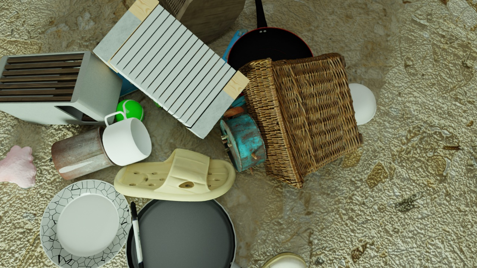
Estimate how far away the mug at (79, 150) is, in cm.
75.2
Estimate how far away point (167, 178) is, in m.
0.68
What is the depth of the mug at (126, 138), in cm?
73.1
